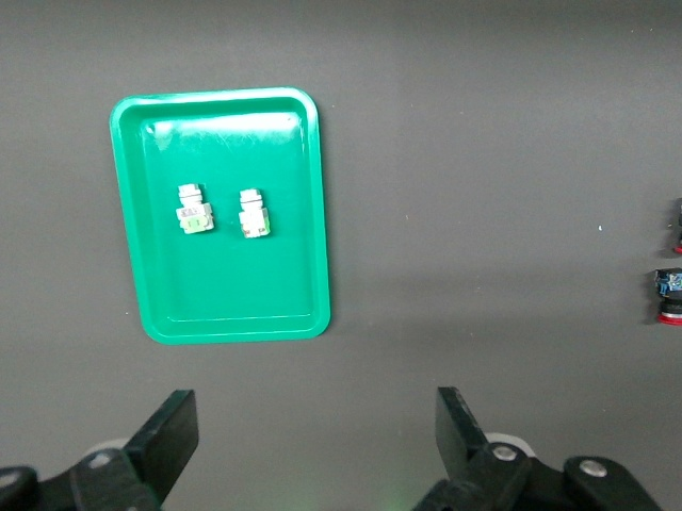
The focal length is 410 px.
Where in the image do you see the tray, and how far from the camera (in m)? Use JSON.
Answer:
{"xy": [234, 282], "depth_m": 0.588}

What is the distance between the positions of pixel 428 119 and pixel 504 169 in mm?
122

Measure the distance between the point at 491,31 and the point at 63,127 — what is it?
571mm

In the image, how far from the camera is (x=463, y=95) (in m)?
0.532

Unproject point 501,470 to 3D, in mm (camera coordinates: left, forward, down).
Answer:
(-38, 98, 50)

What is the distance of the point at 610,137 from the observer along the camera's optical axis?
54.1 centimetres

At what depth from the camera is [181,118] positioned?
0.540 meters

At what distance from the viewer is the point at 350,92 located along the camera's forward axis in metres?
0.532

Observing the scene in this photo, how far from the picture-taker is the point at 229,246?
576mm

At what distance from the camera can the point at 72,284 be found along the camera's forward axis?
0.592m

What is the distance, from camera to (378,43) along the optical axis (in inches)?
20.45

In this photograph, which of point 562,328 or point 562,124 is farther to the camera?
point 562,328

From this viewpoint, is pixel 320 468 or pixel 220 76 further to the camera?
pixel 320 468

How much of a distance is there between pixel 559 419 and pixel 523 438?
62 mm

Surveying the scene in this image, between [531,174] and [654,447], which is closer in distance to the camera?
[531,174]

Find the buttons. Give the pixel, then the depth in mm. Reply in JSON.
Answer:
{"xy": [193, 210], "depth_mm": 542}

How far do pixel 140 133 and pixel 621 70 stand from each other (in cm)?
62.9

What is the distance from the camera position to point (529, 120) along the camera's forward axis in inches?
21.16

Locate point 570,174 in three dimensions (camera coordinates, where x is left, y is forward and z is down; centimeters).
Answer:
(-30.4, 55.1, -11.6)
